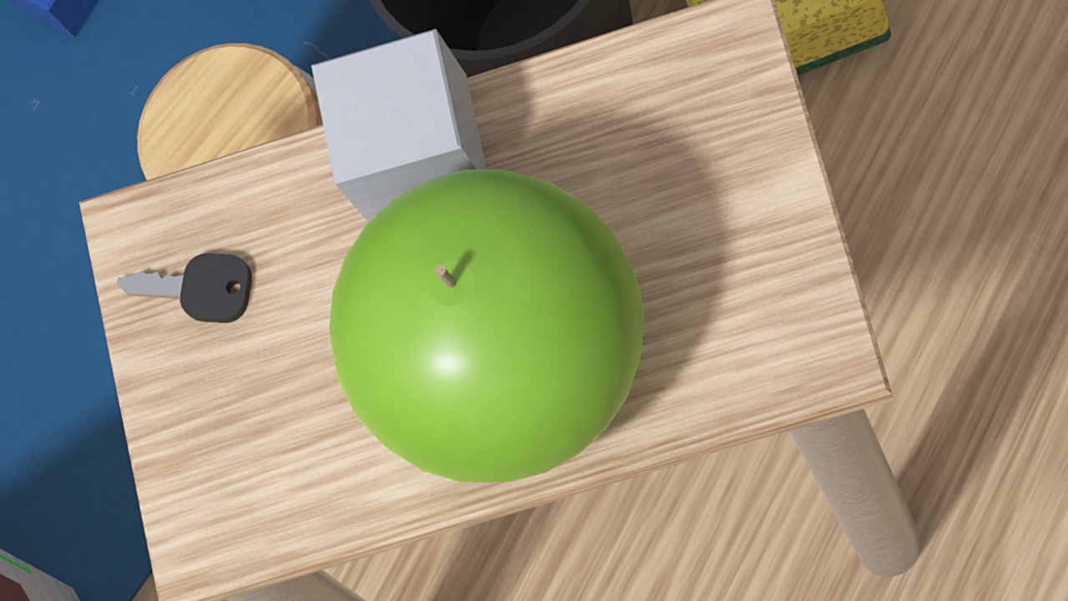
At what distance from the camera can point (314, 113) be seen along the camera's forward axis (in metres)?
0.888

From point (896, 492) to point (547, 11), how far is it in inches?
9.30

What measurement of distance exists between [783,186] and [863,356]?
0.051 metres

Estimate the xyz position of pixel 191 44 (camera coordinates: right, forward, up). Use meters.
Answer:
(-0.121, 1.024, 0.090)

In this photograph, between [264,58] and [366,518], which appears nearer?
[366,518]

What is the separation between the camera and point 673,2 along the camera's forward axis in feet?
3.249

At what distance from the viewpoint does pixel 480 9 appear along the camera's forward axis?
99.1 centimetres

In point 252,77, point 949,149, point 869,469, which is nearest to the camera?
point 869,469

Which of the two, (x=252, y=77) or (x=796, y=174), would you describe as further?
(x=252, y=77)

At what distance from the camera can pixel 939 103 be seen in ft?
3.145

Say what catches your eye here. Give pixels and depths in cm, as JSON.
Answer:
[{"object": "cube", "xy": [396, 118], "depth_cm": 73.6}]

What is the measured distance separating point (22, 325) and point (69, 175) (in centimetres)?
5.6

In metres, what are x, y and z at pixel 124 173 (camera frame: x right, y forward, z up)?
(-0.143, 1.015, 0.045)

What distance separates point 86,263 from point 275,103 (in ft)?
0.487

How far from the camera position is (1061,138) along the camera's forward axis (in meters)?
0.946

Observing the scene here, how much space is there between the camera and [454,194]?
0.693 m

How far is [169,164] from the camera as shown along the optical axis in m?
0.891

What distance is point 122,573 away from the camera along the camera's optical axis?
0.971 meters
